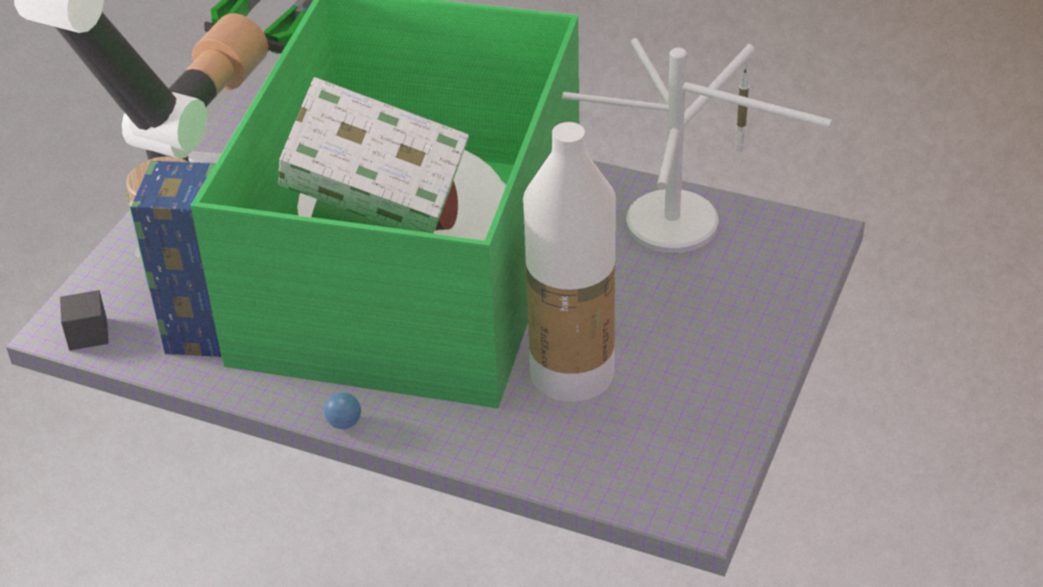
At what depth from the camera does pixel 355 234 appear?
1.644 metres

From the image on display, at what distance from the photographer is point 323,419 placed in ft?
5.762

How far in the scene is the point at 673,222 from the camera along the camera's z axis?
194.9 centimetres

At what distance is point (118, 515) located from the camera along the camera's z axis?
2520 mm

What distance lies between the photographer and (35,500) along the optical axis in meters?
2.547

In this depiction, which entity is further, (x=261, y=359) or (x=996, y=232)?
(x=996, y=232)

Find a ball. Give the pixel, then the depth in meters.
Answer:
(342, 410), 1.720 meters

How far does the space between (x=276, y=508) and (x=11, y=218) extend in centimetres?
87.7

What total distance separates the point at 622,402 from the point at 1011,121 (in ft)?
5.475

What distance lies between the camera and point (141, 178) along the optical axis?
181.9 cm

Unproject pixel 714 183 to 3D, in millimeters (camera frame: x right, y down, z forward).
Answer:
(343, -196, 3056)

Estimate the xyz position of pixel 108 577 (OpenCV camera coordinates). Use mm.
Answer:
(-585, 403, 2435)

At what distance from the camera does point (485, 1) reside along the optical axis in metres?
3.520

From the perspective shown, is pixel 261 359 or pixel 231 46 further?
pixel 231 46

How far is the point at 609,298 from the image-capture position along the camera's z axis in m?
1.696

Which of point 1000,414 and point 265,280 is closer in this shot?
point 265,280

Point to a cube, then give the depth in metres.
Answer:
(84, 319), 1.820 metres

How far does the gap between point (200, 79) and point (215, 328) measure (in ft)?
1.081

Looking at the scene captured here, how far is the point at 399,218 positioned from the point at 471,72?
0.340 meters
